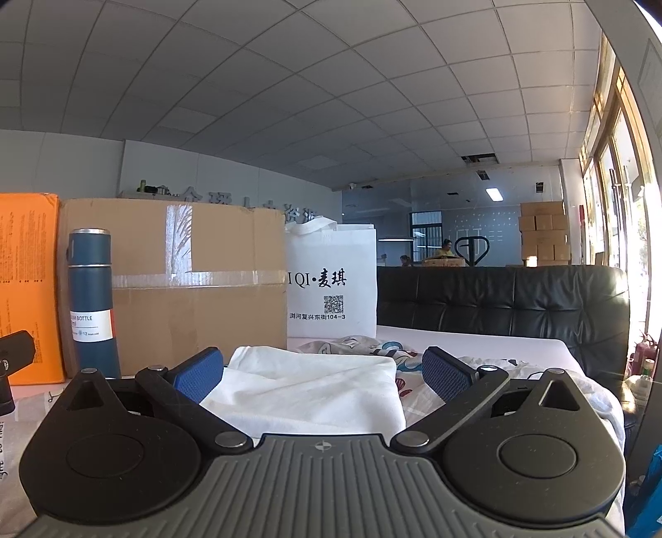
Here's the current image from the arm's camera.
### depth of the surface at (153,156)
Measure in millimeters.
Close to 3515 mm.

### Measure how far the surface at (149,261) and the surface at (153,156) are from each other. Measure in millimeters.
roughly 4001 mm

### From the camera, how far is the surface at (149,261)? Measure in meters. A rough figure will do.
Approximately 0.43 m.

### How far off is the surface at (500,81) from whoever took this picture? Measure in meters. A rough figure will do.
Depth: 2.08 m.

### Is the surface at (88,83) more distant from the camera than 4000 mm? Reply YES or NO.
NO.

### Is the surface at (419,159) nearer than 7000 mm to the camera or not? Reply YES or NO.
YES.

